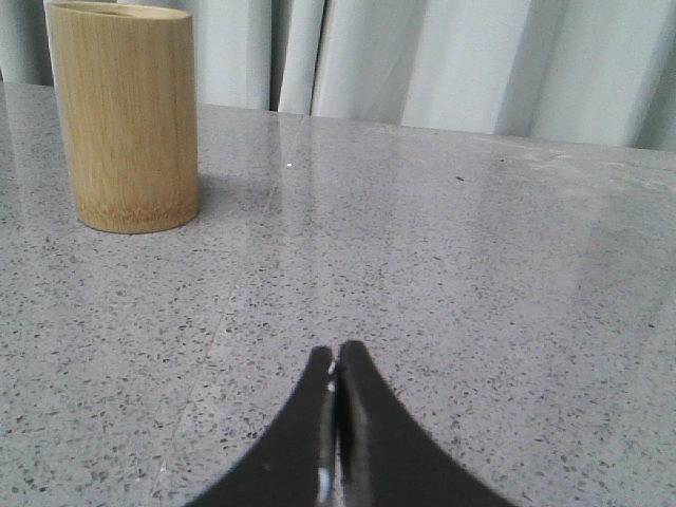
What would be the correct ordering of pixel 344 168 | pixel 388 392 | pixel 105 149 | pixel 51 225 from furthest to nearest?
pixel 344 168, pixel 51 225, pixel 105 149, pixel 388 392

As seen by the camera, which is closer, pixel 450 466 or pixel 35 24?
pixel 450 466

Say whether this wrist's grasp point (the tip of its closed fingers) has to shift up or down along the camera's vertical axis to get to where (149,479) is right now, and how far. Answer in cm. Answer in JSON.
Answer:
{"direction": "down", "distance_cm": 4.8}

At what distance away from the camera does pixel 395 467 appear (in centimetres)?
6.8

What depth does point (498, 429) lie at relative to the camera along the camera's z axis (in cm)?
21.3

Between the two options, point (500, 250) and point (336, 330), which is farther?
point (500, 250)

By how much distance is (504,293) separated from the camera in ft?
1.021

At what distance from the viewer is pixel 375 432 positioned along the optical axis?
7.7cm

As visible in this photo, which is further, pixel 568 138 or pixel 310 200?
pixel 568 138

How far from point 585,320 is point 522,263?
65 mm

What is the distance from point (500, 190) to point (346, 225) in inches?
6.95

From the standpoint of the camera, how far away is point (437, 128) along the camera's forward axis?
0.692m

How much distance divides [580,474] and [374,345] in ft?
0.325

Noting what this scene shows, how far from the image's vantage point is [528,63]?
64.4 centimetres

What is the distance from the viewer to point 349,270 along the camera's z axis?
0.316 metres

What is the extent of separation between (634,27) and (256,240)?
545 millimetres

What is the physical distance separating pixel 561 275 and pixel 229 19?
48.4 cm

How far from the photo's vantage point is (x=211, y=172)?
444 millimetres

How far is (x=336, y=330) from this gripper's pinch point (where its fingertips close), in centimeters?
14.6

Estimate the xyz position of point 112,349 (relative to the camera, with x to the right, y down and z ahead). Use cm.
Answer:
(-9.9, 4.8, 23.3)

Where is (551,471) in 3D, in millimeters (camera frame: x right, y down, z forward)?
(81, 86, 196)

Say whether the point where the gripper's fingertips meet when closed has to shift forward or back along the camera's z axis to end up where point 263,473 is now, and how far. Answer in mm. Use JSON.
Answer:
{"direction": "back", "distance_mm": 49}

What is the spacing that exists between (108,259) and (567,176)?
44.0 centimetres

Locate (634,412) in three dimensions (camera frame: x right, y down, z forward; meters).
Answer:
(0.131, 0.075, 0.230)

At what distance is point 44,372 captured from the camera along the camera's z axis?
216 millimetres

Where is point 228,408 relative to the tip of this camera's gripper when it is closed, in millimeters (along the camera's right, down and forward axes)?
(-45, 35, 92)

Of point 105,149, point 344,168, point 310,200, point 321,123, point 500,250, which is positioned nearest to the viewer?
point 105,149
